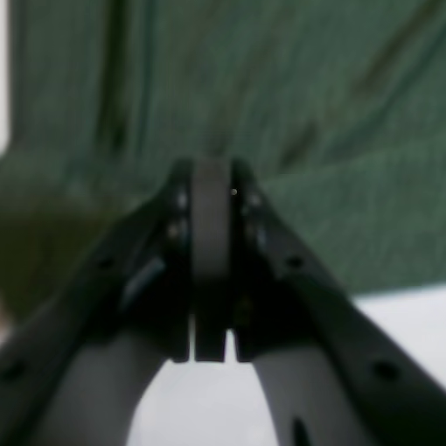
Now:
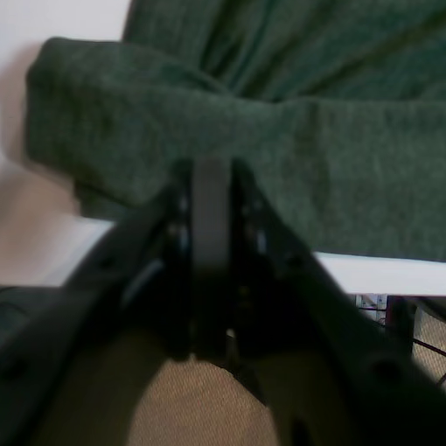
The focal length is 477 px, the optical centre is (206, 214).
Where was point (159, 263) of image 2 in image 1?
on the gripper
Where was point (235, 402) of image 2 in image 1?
out of view
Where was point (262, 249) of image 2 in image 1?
on the gripper
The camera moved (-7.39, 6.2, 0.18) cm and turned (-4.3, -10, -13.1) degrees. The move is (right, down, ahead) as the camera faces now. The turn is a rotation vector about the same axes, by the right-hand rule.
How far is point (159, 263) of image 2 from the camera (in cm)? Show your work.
Same point in image 1: it moves with the camera, so can't triangulate
Estimated depth ≈ 9.3 cm
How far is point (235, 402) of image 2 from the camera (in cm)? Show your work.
Same point in image 1: out of view, so can't triangulate
Estimated depth ≈ 99.6 cm
